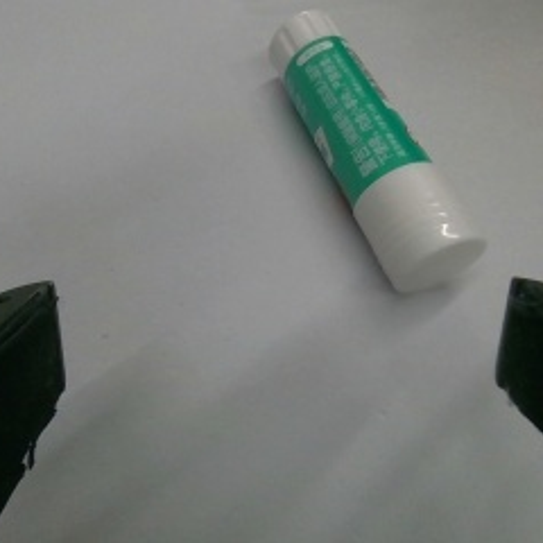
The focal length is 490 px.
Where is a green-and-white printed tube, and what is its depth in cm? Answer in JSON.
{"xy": [426, 243], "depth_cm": 12.2}
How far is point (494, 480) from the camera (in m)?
0.12
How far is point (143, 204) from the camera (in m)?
0.15
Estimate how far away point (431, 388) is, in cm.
12.6
